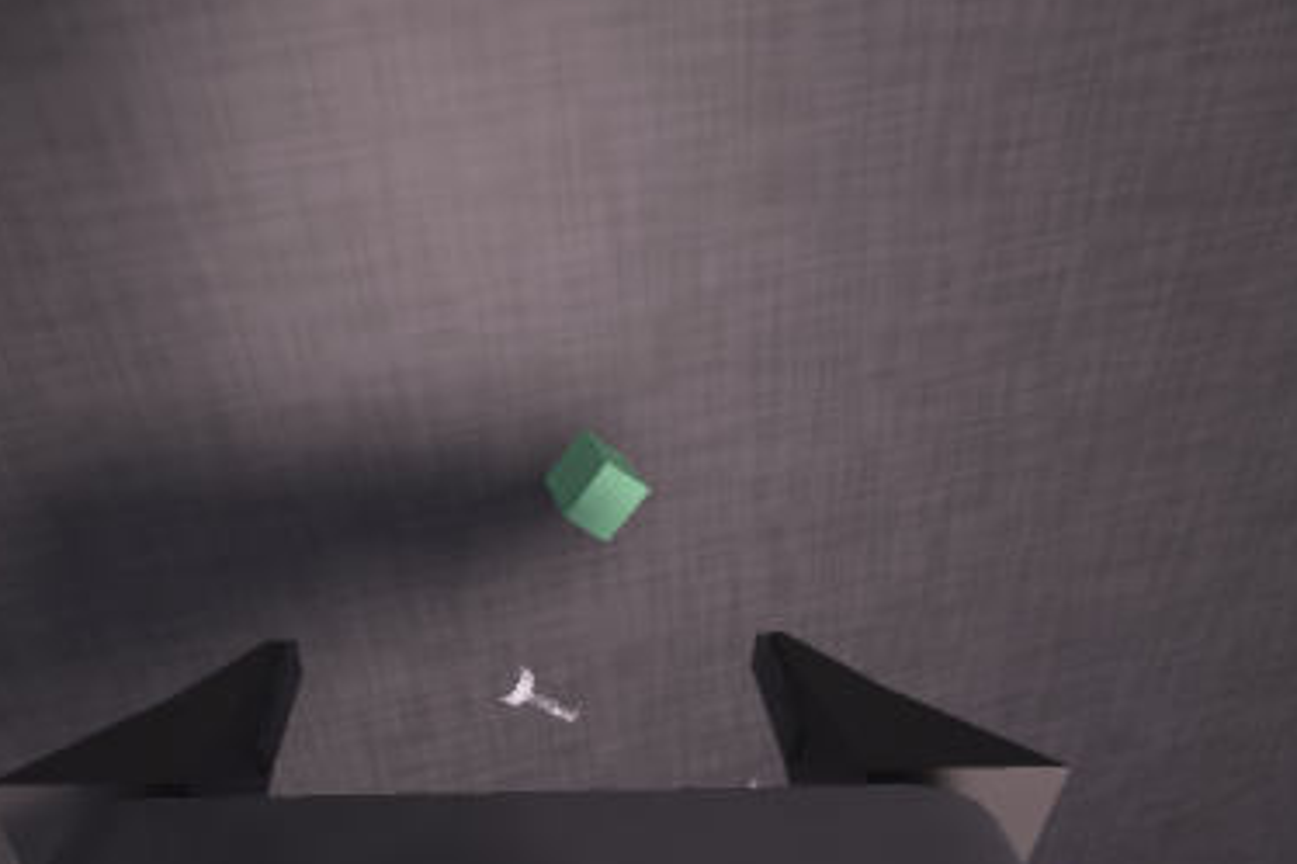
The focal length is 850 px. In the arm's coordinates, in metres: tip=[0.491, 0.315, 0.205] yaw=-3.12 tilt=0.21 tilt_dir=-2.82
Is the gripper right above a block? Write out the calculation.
Block: at (594, 487)
Spot straight below the gripper: (446, 418)
Gap right in the image ≈ 0.041 m
Gap up in the image ≈ -0.016 m
Image right, in the arm's axes = (cos(yaw), sin(yaw)) = (cos(-3.12), sin(-3.12)) = (-1.000, -0.022)
Image up, in the arm's axes = (-sin(yaw), cos(yaw)) = (0.022, -1.000)
Move = gap right * image right + gap up * image up = 0.041 * (-1.000, -0.022) + (-0.016) * (0.022, -1.000) = (-0.041, 0.015) m
Target = tip + move = (0.491, 0.315) + (-0.041, 0.015) = (0.450, 0.330) m
Length of the move = sqrt((-0.041)^2 + 0.015^2) = 0.044 m
Lined up (within 0.02 m)? 0.044 >= 0.02, so no
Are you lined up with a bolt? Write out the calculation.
Bolt: at (521, 685)
Spot straight below the gripper: (446, 418)
Gap right in the image ≈ 0.020 m
Gap up in the image ≈ -0.099 m
Image right, in the arm's axes = (cos(yaw), sin(yaw)) = (cos(-3.12), sin(-3.12)) = (-1.000, -0.022)
Image up, in the arm's axes = (-sin(yaw), cos(yaw)) = (0.022, -1.000)
Move = gap right * image right + gap up * image up = 0.020 * (-1.000, -0.022) + (-0.099) * (0.022, -1.000) = (-0.022, 0.099) m
Target = tip + move = (0.491, 0.315) + (-0.022, 0.099) = (0.469, 0.414) m
Length of the move = sqrt((-0.022)^2 + 0.099^2) = 0.101 m
Lined up (within 0.02 m)? 0.101 >= 0.02, so no
